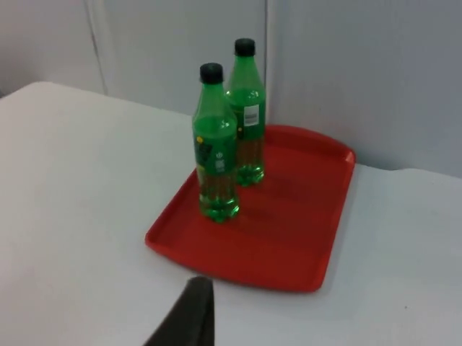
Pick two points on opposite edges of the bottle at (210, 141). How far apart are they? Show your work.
Actual size ~ 5.7 cm
Endpoints: (194, 142), (236, 141)
Apparent size = sqrt((236 - 194)**2 + (142 - 141)**2) = 42 px
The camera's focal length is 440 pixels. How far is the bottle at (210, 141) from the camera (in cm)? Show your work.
Distance = focal length * actual size / apparent size = 440 * 5.7 / 42 = 59.7 cm
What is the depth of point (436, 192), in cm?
72.0
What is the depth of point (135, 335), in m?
0.085
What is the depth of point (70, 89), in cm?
106.5
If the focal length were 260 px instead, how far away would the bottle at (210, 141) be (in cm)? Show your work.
Distance = focal length * actual size / apparent size = 260 * 5.7 / 42 = 35.3 cm
